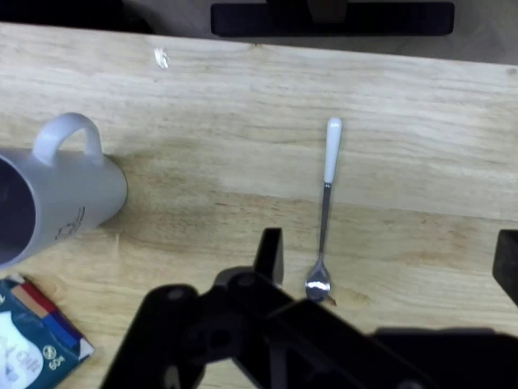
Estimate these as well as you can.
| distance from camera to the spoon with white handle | 384 millimetres |
